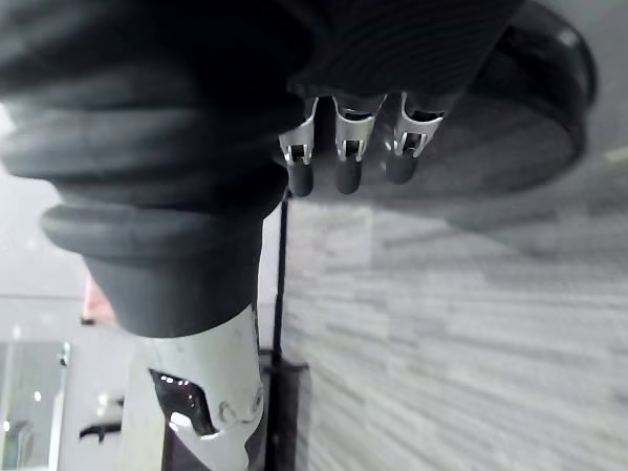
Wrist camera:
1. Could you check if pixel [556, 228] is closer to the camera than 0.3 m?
no
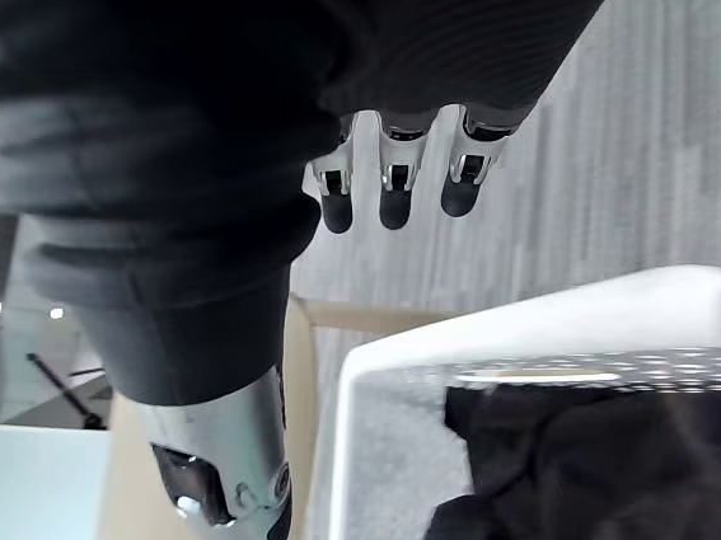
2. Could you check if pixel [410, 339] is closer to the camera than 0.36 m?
yes
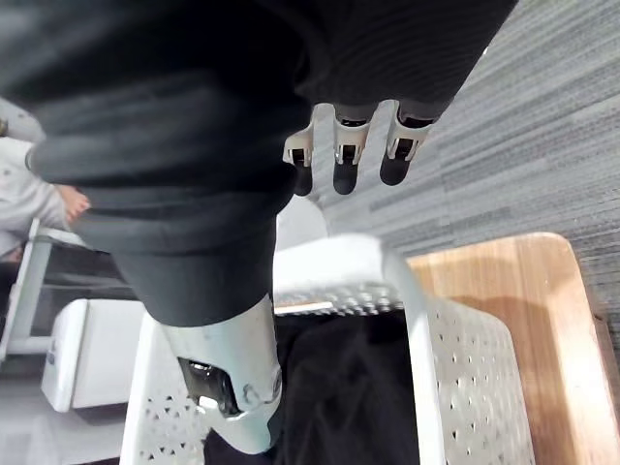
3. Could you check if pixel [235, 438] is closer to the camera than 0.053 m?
no
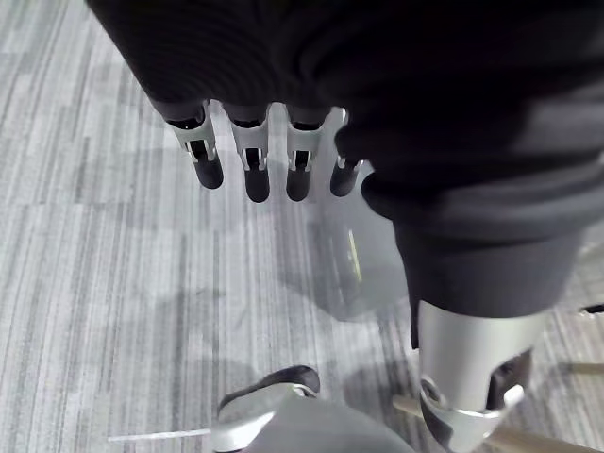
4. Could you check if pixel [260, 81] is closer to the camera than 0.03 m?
no
